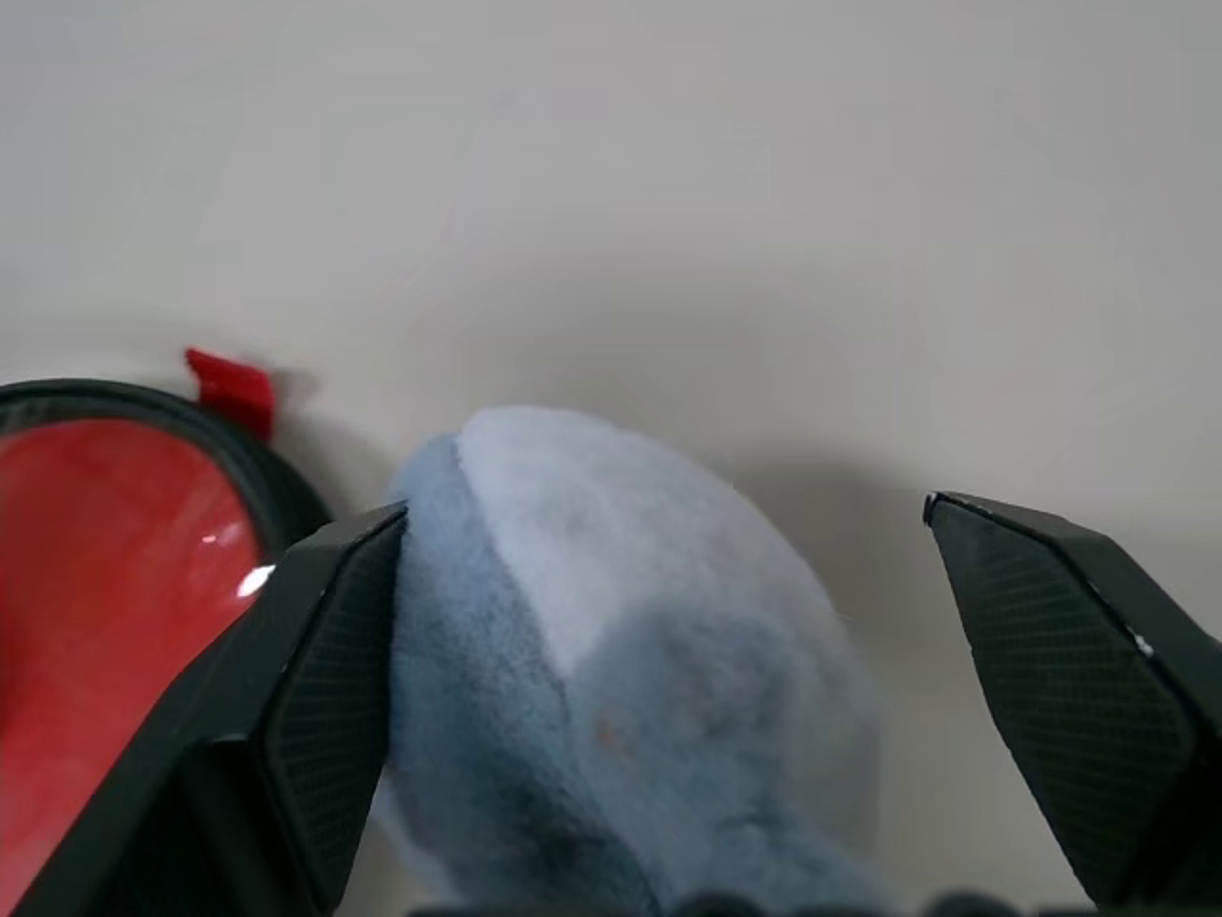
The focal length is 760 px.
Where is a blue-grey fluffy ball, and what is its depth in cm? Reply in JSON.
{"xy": [611, 612], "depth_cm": 7.6}
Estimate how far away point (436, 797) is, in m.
0.08
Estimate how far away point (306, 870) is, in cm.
6.5
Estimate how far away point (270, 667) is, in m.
0.06
